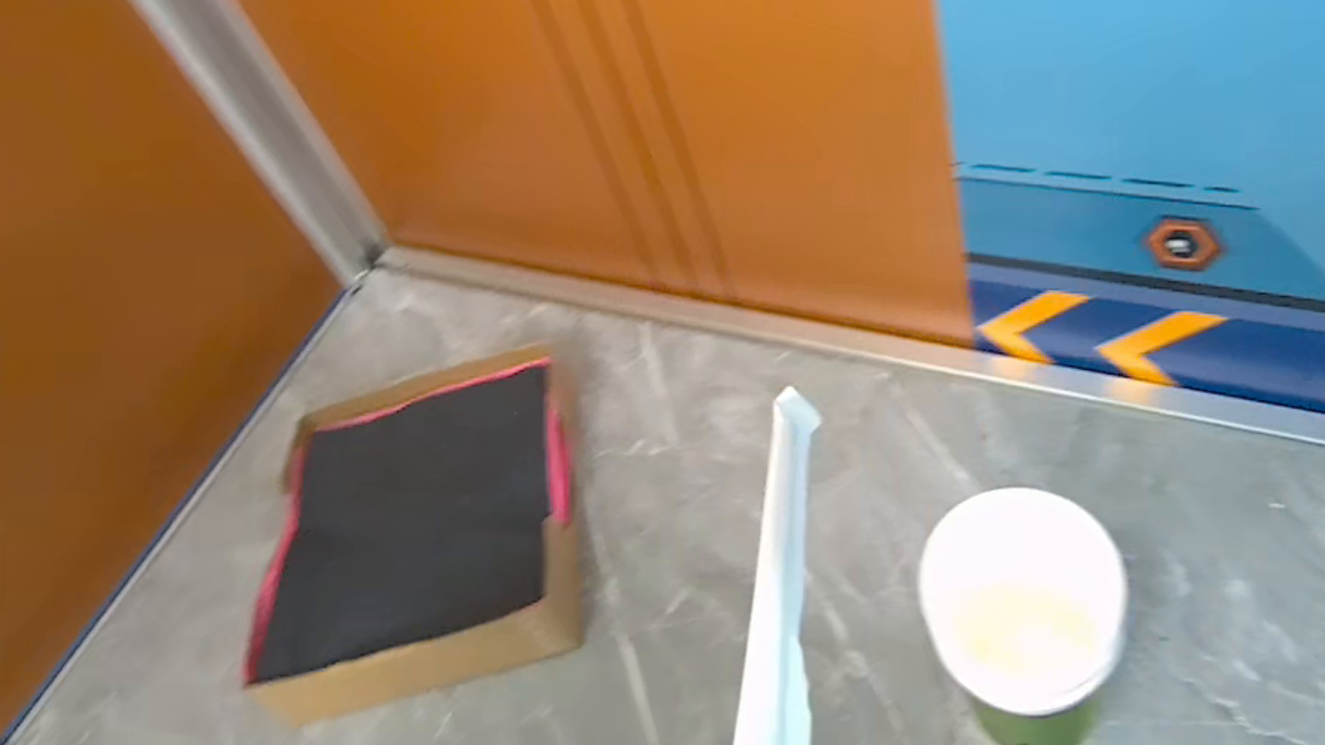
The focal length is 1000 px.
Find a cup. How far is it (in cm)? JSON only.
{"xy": [1020, 573], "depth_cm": 46.6}
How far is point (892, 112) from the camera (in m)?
0.623
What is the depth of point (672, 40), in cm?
65.2
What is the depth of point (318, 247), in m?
0.969
